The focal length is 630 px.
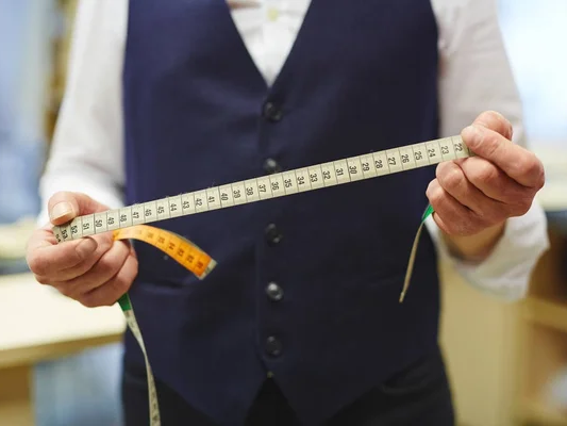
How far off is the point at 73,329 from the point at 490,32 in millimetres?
807

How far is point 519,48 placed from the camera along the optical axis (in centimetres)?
247

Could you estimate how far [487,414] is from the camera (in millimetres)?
1876

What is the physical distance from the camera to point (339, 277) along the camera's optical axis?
75 cm

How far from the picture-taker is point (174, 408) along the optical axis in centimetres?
77

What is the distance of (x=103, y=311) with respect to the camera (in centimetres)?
118

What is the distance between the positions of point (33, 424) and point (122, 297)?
60 centimetres

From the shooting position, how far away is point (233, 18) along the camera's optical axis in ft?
2.45

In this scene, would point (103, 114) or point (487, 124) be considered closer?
point (487, 124)

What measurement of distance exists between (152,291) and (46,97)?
1.11 metres

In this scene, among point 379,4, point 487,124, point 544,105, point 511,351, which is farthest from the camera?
point 544,105

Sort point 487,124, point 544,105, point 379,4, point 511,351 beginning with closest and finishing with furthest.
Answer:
point 487,124 < point 379,4 < point 511,351 < point 544,105

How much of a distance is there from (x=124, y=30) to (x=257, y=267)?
13.4 inches

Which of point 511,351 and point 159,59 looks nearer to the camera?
point 159,59

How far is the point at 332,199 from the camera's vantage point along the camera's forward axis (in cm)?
74

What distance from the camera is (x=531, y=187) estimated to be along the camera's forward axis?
56cm

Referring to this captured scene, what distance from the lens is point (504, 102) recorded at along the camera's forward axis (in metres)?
0.76

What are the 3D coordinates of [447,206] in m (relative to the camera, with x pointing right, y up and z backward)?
(0.15, 0.01, -0.59)

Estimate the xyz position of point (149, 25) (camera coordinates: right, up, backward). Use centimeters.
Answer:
(-16, 22, -75)

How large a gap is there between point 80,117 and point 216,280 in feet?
0.95

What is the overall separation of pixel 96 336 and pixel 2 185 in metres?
0.76

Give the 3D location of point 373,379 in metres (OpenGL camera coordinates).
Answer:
(0.11, -0.20, -0.76)
